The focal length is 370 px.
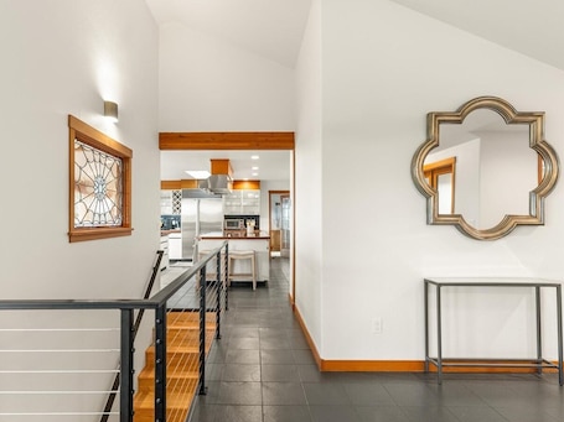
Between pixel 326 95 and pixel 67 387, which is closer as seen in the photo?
pixel 67 387

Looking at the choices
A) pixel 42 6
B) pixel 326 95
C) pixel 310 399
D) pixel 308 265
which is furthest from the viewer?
pixel 308 265

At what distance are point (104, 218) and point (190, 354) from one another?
1.68 meters

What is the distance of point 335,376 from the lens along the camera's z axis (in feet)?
9.40

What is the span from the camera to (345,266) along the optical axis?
299 centimetres

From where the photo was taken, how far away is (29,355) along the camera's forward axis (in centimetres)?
186

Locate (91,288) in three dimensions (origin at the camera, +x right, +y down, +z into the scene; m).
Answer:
(-1.42, 0.58, 2.63)

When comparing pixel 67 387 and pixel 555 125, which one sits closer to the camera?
pixel 67 387

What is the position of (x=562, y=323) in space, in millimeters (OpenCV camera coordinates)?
(2118, 861, 3017)

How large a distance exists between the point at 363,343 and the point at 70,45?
304cm

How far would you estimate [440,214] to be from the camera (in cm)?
302

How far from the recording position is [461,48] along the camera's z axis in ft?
10.1

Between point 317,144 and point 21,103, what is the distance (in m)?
2.13

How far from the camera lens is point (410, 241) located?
9.94 feet

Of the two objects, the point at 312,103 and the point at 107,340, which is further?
the point at 312,103

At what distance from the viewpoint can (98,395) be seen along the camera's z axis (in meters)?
2.68

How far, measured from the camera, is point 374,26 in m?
3.02

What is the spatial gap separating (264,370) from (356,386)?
701mm

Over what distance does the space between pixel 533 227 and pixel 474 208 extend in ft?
1.58

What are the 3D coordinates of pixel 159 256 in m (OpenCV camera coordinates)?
(-1.50, 0.56, 4.38)

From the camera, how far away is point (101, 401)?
272cm

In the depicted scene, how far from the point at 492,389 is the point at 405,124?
2.03 metres

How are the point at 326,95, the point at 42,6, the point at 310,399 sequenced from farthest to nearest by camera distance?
the point at 326,95 → the point at 310,399 → the point at 42,6
